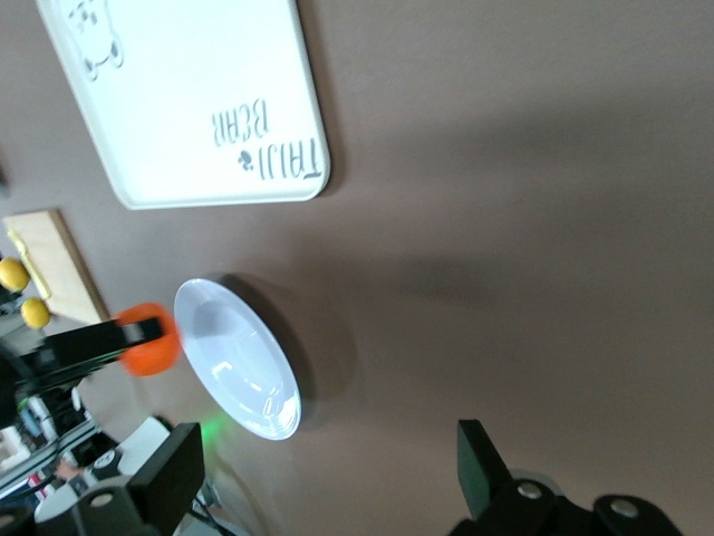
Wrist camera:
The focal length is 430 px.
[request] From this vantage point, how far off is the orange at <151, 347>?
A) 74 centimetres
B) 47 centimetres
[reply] B)
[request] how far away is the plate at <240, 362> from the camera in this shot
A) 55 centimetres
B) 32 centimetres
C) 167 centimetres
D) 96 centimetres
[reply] A)
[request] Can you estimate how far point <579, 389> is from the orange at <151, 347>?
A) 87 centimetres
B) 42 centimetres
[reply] B)
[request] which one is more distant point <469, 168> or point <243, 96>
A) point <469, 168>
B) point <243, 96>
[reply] B)
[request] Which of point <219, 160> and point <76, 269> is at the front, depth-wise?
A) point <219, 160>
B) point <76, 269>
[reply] A)
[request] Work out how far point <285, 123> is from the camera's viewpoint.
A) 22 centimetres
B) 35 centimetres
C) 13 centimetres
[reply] B)
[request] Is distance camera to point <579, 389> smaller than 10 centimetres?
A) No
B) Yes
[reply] A)
